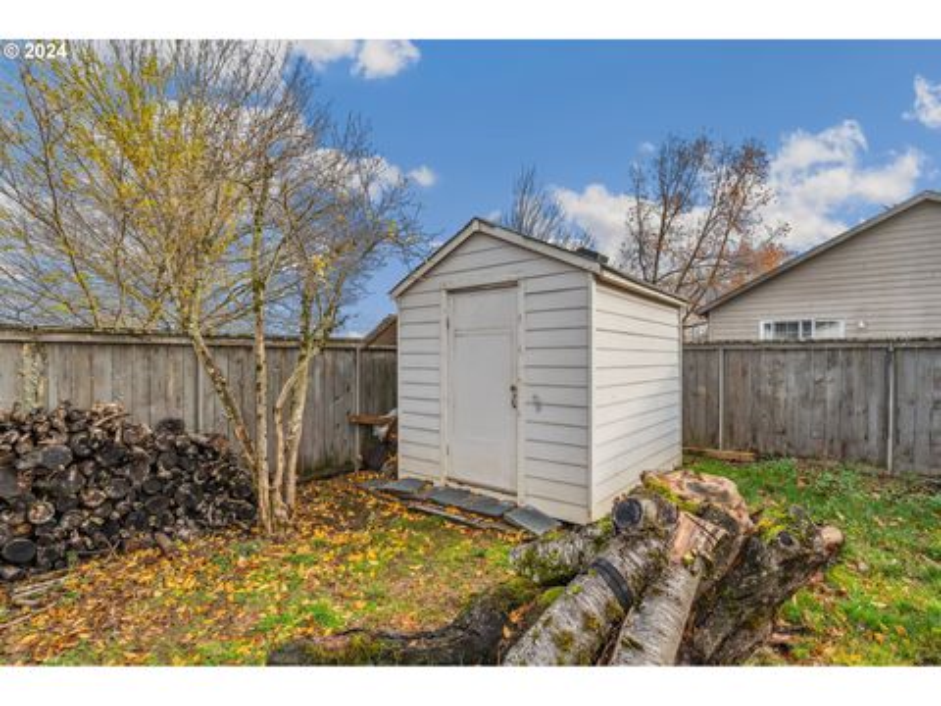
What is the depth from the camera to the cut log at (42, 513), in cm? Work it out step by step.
Edges: (26, 513), (55, 513)
Actual size across the view: about 21.1 cm
Size in pixels = 55 - 26 = 29 px
Focal length: about 440 px
Depth = focal length * actual size / size in pixels = 440 * 21.1 / 29 = 320.1 cm
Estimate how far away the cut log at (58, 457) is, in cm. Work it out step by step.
Edges: (39, 457), (72, 457)
Actual size across the view: about 24.5 cm
Size in pixels = 72 - 39 = 33 px
Depth = focal length * actual size / size in pixels = 440 * 24.5 / 33 = 326.7 cm
